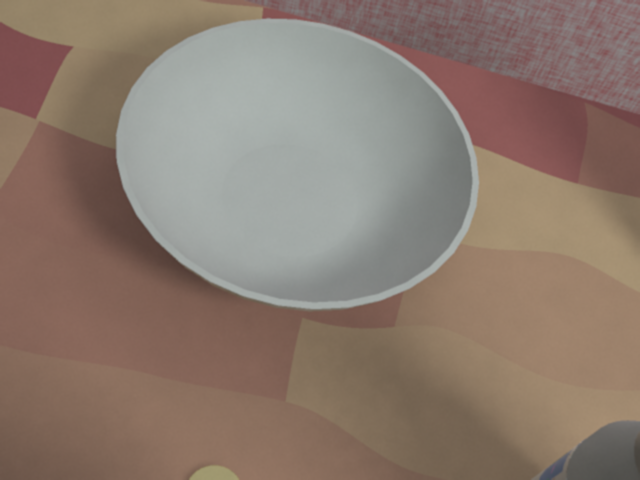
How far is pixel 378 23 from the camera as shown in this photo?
0.646 m

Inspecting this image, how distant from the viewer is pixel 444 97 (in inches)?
15.77

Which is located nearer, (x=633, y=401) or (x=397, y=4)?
(x=633, y=401)

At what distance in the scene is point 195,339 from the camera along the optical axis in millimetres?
356

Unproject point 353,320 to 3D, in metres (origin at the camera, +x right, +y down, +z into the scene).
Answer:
(0.015, 0.037, 0.375)

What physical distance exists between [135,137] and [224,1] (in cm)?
14.4

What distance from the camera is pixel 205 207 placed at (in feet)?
1.274

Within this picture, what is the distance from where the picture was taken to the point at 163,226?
35.4cm

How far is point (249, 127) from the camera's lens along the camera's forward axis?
41.8 centimetres

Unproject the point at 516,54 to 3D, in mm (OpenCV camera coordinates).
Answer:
(155, -146, 642)

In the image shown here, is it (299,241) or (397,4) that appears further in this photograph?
(397,4)

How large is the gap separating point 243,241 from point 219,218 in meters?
0.017

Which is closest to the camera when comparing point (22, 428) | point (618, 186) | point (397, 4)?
point (22, 428)

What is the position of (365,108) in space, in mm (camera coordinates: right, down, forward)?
(24, -68, 423)

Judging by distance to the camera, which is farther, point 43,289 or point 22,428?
point 43,289

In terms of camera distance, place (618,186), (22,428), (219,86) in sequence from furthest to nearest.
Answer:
(618,186) → (219,86) → (22,428)

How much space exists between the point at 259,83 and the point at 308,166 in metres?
0.050

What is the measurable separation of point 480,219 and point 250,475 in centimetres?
17.8

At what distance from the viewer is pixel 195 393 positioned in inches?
13.49

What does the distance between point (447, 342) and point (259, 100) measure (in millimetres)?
156

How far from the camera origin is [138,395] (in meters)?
0.338

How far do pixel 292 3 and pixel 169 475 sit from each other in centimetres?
43.1

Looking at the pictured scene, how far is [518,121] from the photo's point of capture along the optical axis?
0.463 meters
